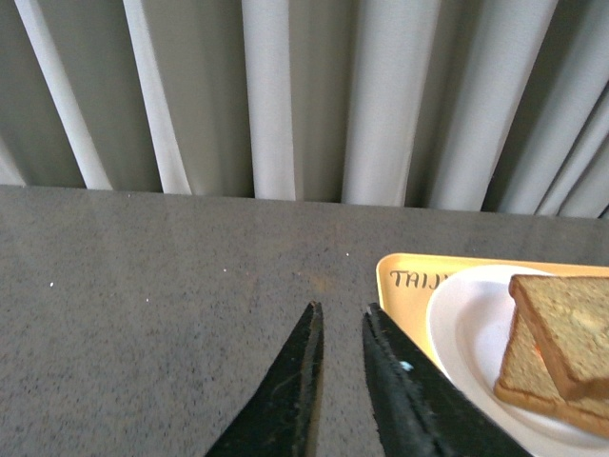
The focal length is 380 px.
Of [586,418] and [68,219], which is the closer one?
[586,418]

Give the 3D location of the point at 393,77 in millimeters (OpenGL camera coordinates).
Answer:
(99, 172, -418)

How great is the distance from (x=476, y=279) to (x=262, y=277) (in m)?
0.220

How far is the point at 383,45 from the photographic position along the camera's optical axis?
0.403 metres

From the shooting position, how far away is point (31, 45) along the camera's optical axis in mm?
463

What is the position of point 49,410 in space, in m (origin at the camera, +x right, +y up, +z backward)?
(-0.193, -0.134, -0.285)

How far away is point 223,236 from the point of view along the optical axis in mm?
481

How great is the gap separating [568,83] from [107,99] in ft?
1.814

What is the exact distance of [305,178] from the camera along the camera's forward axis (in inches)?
21.13

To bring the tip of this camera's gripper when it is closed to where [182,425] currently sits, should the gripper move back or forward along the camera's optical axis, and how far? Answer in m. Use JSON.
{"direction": "forward", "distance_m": 0.176}

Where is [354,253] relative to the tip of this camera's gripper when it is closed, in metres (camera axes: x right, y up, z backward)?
(0.051, -0.003, -0.353)

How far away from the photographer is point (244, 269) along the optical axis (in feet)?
1.399

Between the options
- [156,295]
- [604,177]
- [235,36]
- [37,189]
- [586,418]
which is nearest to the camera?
[586,418]

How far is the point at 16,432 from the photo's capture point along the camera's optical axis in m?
0.272

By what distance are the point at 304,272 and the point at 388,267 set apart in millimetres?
94

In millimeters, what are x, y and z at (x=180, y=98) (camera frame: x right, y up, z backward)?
(-146, 159, -446)

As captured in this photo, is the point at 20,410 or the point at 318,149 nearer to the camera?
the point at 20,410

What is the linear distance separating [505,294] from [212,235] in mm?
338

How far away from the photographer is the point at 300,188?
538mm

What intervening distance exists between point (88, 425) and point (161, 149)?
33.2 cm

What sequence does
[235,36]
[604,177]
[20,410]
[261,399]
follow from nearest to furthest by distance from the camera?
1. [261,399]
2. [20,410]
3. [235,36]
4. [604,177]

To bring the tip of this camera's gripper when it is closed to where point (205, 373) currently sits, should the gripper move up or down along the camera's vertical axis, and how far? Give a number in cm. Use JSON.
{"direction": "down", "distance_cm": 9.5}

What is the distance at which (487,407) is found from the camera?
0.274m

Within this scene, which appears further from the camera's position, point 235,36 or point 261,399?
point 235,36

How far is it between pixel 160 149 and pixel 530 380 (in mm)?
470

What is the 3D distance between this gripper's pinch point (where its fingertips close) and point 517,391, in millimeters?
253

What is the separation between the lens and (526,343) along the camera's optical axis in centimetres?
30.9
